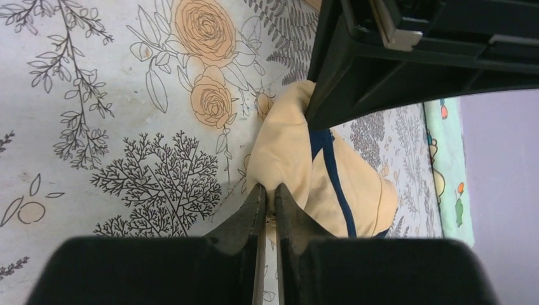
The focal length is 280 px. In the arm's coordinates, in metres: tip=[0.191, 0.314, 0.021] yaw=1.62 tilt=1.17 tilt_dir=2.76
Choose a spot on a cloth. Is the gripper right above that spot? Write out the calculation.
Cloth: at (279, 165)
Spot straight below the gripper: (249, 189)
Error right in the image ≈ -0.002 m
Error up in the image ≈ 0.012 m
Image right, in the arm's axes = (cos(yaw), sin(yaw)) = (cos(1.62), sin(1.62)) = (-0.049, 0.999)
Image up, in the arm's axes = (-sin(yaw), cos(yaw)) = (-0.999, -0.049)
Move = error right × image right + error up × image up = -0.002 × (-0.049, 0.999) + 0.012 × (-0.999, -0.049) = (-0.012, -0.003) m
Target = tip + move = (0.191, 0.314) + (-0.012, -0.003) = (0.179, 0.311) m
Length of the move = √((-0.012)² + (-0.003)²) = 0.012 m
Lined up (within 0.02 m)? 0.012 < 0.02, so yes
